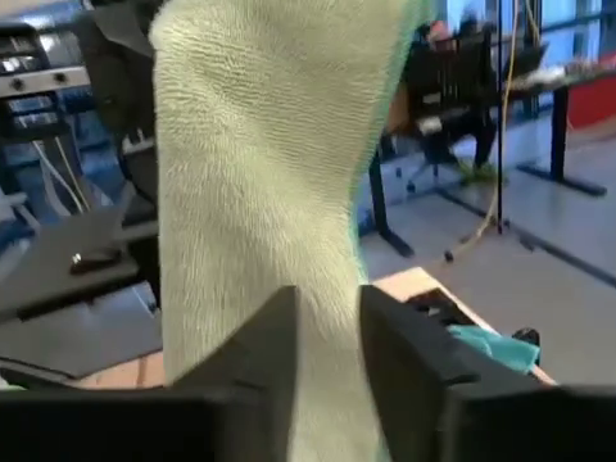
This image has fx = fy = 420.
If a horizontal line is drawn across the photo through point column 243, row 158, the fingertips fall below it.
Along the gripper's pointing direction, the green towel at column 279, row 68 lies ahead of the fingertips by 1.9 in.
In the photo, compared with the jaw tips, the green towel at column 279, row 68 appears higher.
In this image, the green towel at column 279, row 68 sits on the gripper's left.
